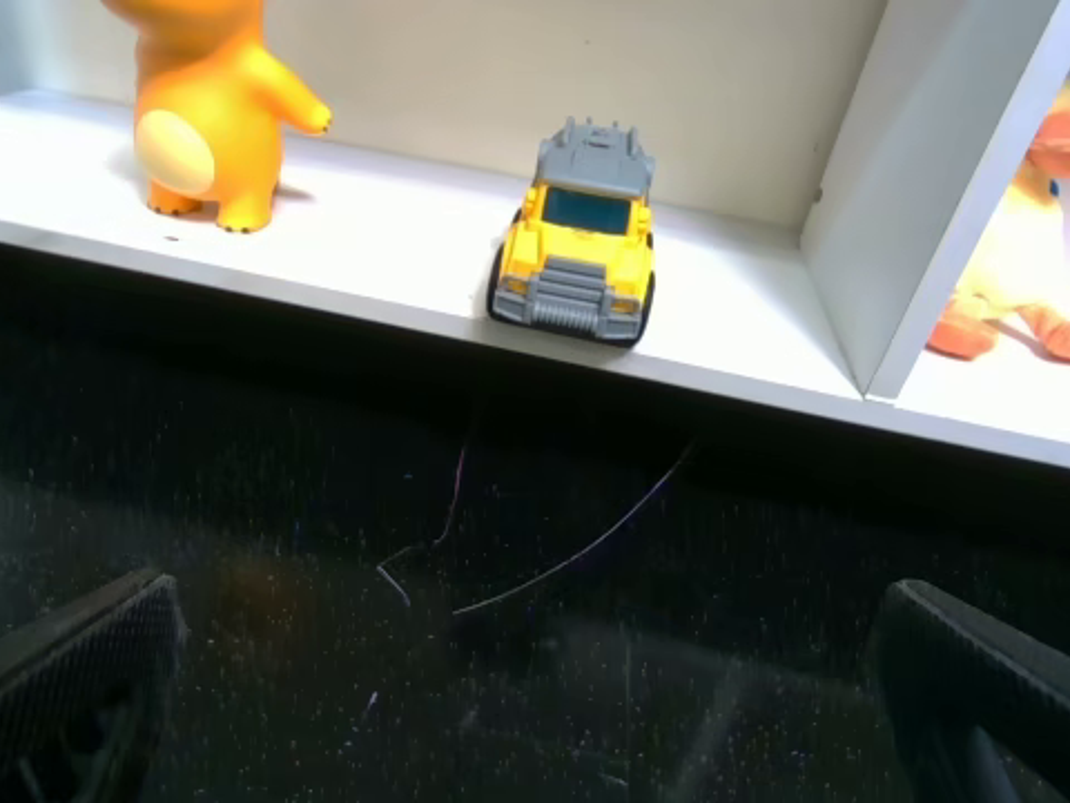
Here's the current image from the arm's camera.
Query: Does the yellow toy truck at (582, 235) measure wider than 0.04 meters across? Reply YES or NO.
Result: YES
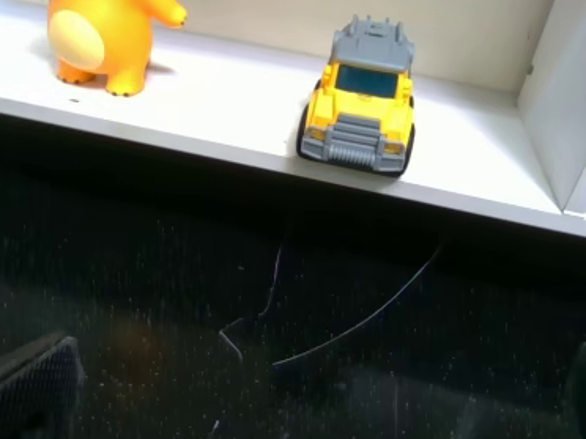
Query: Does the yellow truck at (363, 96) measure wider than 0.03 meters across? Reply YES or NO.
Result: YES
